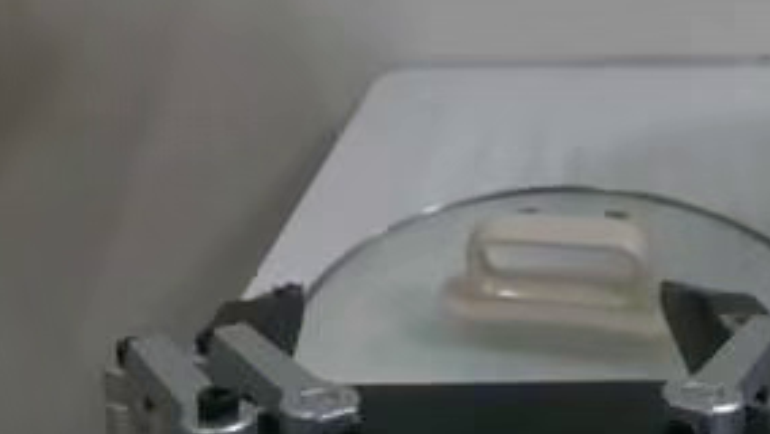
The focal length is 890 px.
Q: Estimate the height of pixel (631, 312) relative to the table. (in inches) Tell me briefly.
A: Its height is 1.2 inches.
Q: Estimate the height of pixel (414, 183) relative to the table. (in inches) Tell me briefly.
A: Its height is 0.0 inches.
